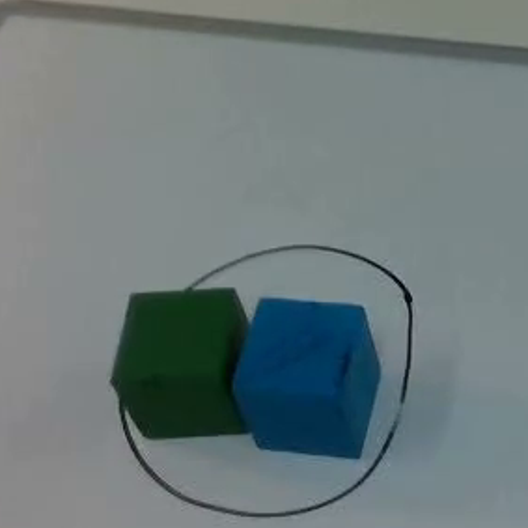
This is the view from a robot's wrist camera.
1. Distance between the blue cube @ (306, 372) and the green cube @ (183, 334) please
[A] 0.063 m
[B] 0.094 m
[A] 0.063 m
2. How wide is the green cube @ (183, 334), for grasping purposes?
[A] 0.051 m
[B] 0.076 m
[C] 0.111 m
[A] 0.051 m
